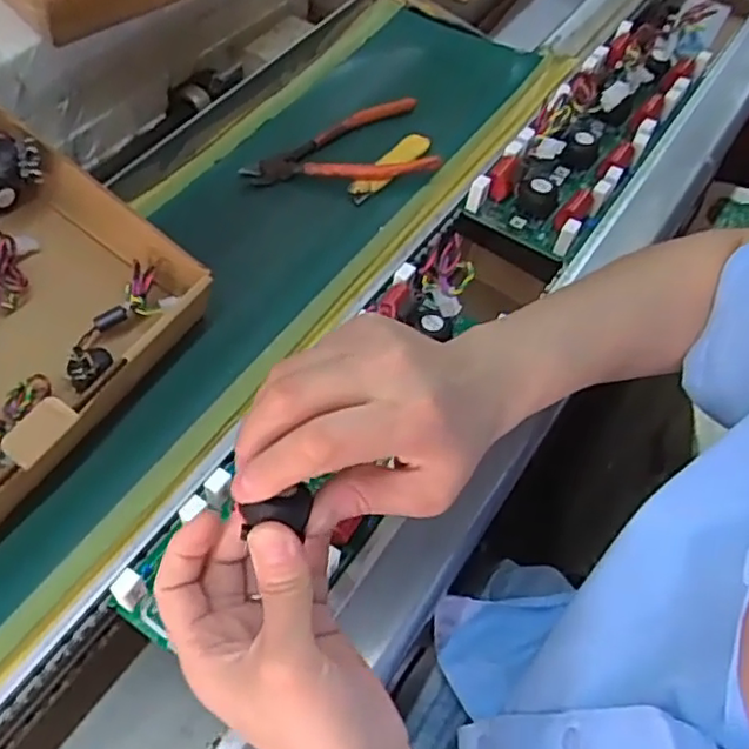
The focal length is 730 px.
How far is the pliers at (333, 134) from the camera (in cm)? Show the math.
Edge pixels: (239, 175), (442, 160)
Actual span parallel to the image plane ≈ 15.9 cm
Apparent span = √((442 - 239)² + (175 - 160)²) = 204 px
Depth = focal length × actual span / apparent span = 730 × 15.9 / 204 = 56.9 cm
